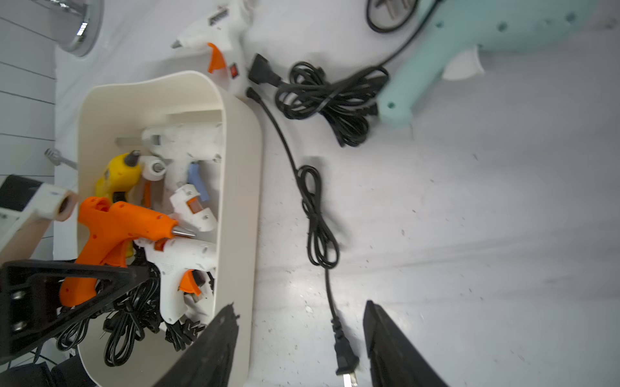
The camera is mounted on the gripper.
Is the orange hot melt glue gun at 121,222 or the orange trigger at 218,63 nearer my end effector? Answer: orange hot melt glue gun
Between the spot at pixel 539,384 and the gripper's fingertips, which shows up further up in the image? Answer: the gripper's fingertips
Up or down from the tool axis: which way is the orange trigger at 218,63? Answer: up
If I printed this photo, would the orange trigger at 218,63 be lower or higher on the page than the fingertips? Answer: higher
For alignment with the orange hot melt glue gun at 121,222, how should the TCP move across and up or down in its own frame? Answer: left 7.3 inches, down 1.4 inches
